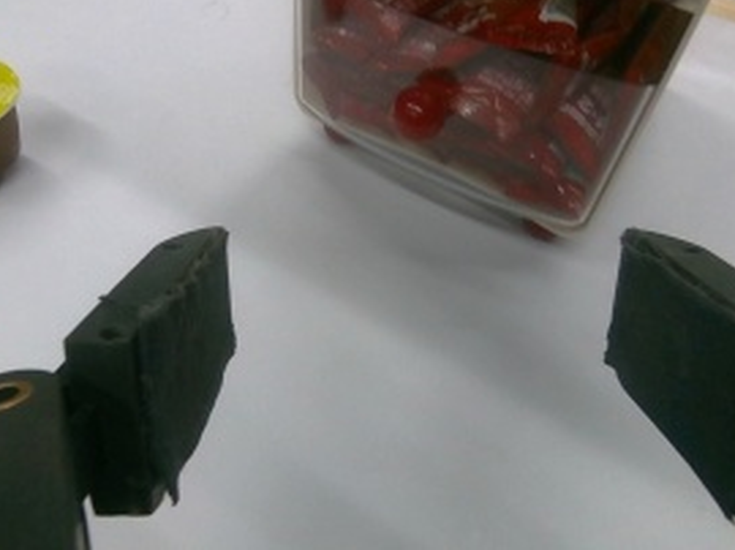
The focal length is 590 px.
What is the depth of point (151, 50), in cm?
29.5
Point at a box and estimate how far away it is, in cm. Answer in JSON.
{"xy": [488, 39], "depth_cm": 18.1}
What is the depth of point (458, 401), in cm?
18.2
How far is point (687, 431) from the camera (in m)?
0.081
